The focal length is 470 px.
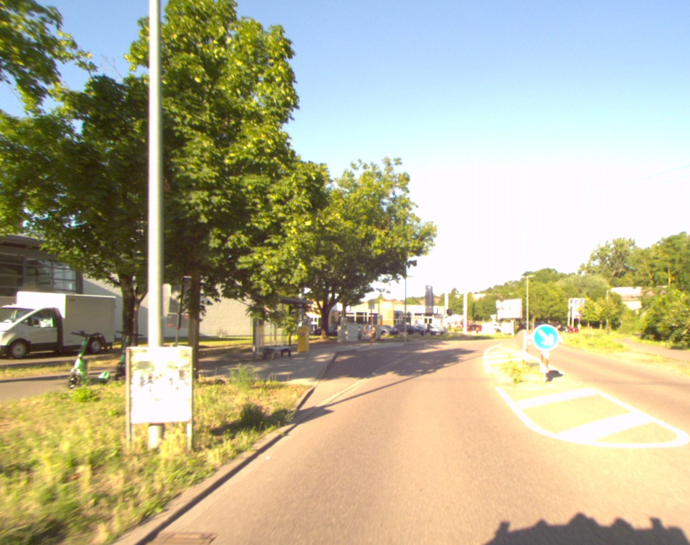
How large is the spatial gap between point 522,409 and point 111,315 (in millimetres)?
19145

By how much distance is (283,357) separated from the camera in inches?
792

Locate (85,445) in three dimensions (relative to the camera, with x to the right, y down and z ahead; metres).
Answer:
(-2.99, 2.05, 5.72)

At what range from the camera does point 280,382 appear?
13338 millimetres

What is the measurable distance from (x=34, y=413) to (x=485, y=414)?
7.62m

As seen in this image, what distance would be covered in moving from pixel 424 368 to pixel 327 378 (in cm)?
387

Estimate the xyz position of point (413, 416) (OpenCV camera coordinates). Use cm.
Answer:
(123, 254, 798)

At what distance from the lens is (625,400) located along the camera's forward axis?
28.8 feet

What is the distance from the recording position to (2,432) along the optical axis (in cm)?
716

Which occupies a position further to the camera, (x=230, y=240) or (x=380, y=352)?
(x=380, y=352)

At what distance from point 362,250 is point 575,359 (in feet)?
59.1

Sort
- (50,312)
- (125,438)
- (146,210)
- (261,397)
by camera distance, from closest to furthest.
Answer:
(146,210), (125,438), (261,397), (50,312)

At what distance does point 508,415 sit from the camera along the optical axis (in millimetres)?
7569

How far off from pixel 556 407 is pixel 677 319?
26.6 metres

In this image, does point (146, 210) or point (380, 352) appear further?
point (380, 352)

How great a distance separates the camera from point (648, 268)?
62817 millimetres

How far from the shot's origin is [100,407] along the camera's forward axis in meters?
8.46

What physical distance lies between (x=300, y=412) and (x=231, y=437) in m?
2.53

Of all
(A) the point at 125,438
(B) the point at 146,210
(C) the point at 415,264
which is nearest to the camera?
(B) the point at 146,210

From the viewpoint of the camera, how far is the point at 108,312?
71.2ft

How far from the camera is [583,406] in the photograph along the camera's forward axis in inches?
320

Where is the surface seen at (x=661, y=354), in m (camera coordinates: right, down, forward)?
(14.71, 3.73, 19.87)

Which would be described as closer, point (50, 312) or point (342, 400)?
point (342, 400)
